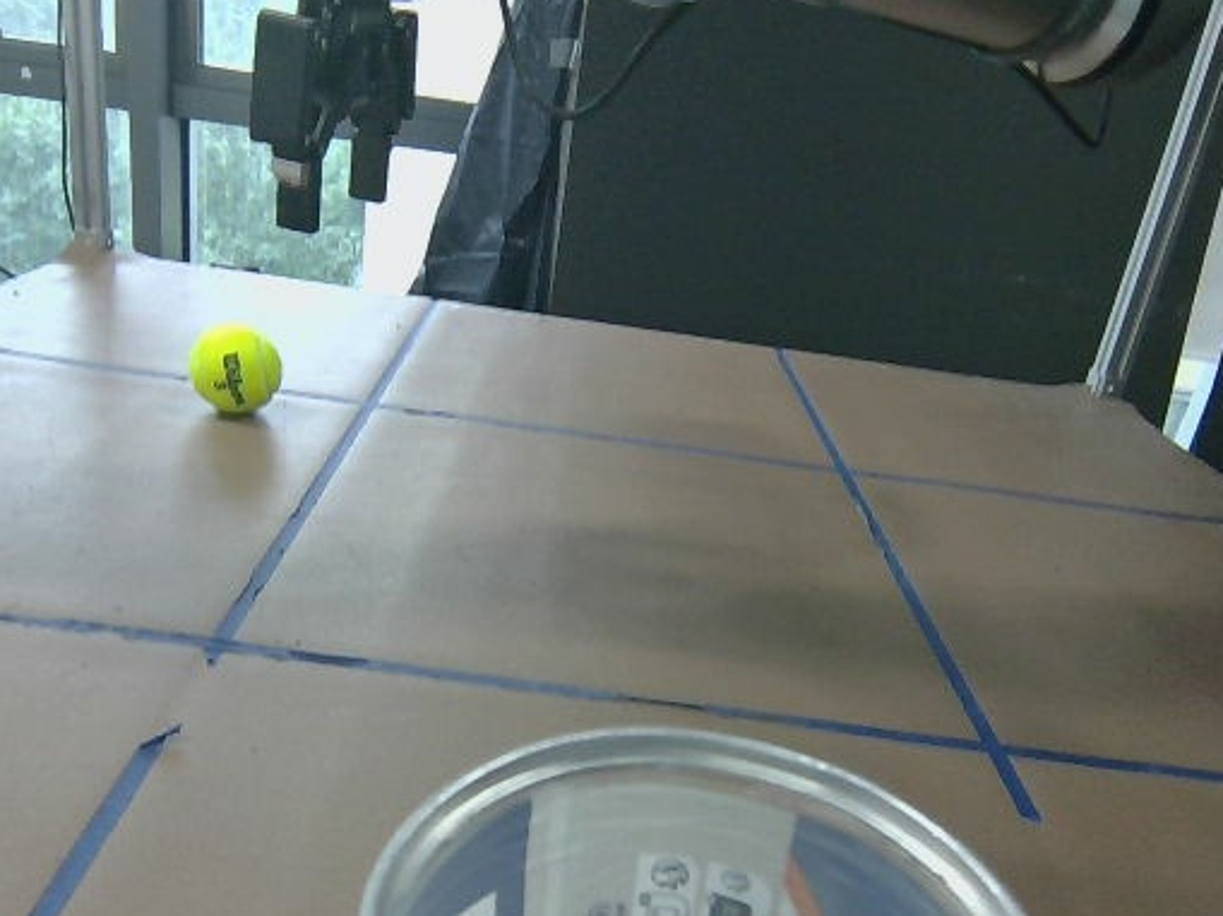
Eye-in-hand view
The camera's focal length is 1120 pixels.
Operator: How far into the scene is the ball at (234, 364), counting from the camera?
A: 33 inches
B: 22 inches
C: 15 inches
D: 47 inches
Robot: A: 33 inches
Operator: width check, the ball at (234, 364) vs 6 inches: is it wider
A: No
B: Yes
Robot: A: No
